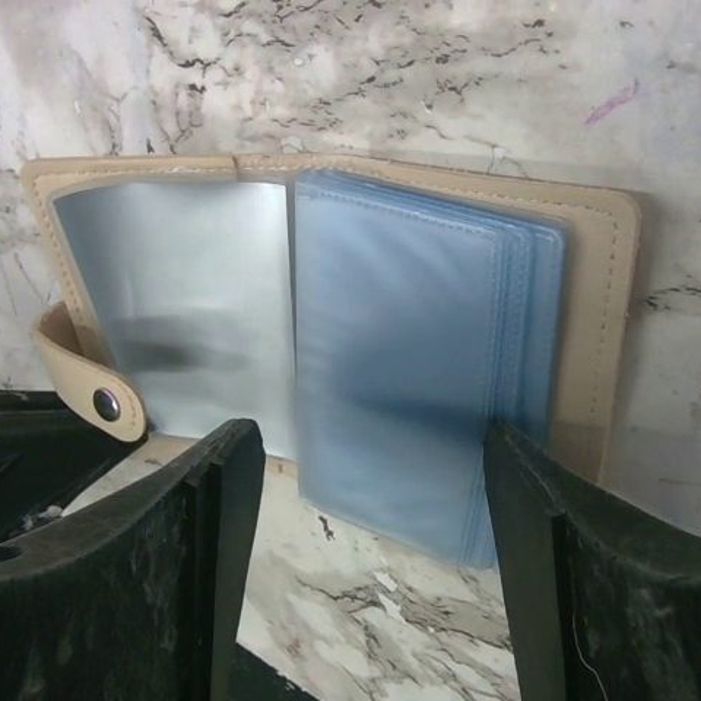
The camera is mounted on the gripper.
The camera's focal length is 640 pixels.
Measured at the fingertips, my distance to the tan folding card holder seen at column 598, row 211 is 0.070 m.
